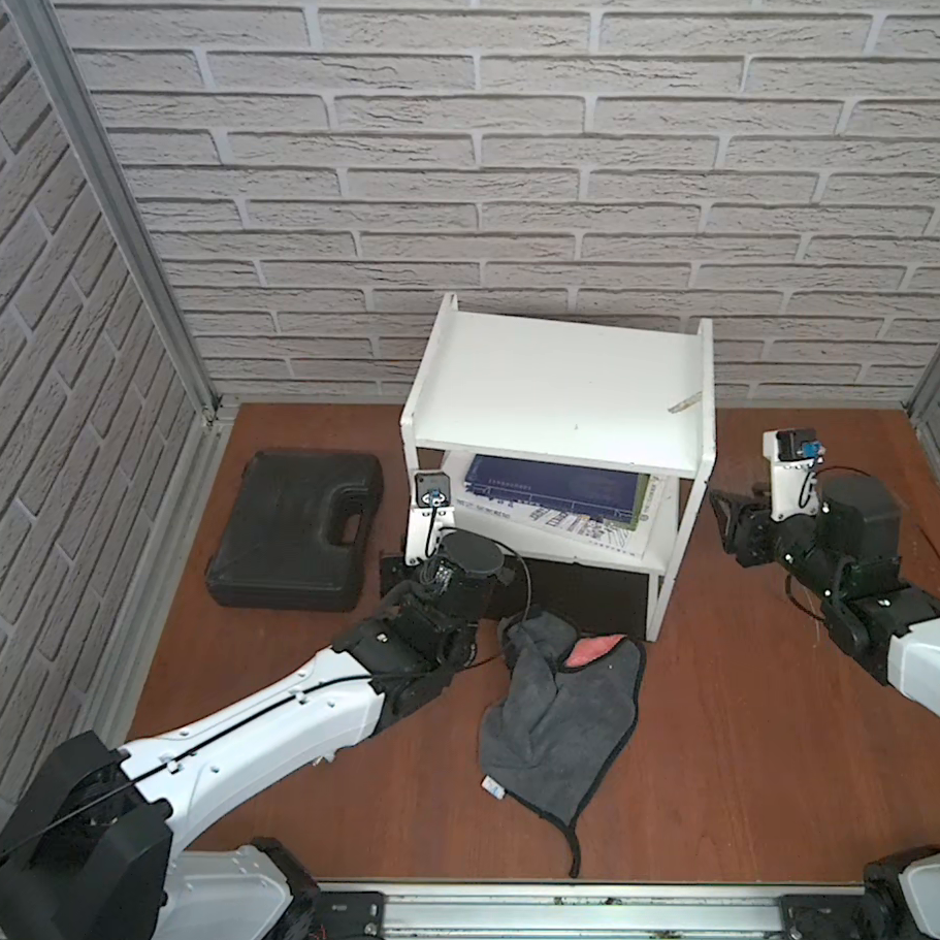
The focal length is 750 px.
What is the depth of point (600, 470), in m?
0.710
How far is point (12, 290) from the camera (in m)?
0.788
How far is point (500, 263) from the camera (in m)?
1.070
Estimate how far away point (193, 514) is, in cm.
110.6
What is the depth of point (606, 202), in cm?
99.4
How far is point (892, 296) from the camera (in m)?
1.105
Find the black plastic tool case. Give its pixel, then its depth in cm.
(260, 532), 100.2 cm
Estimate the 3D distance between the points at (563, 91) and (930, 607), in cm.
68.4
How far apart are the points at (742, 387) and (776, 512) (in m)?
0.552
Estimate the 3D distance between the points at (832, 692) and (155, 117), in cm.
109.0
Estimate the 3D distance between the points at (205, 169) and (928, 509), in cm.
110.7
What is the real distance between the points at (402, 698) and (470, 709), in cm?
32.1
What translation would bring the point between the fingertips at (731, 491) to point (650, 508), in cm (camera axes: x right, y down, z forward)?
-9.1, 1.9, 1.0
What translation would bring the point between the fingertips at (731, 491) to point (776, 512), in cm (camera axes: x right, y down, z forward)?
1.6, 1.8, -10.8
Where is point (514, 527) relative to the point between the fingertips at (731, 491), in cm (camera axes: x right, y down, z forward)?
-24.9, 4.2, 0.0
